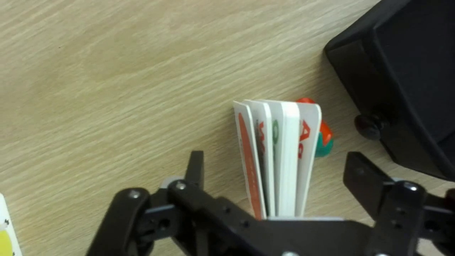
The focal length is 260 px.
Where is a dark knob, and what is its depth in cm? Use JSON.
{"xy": [370, 123], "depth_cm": 19.8}
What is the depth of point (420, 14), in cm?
22.5
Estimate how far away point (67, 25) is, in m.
0.208
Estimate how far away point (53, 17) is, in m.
0.207
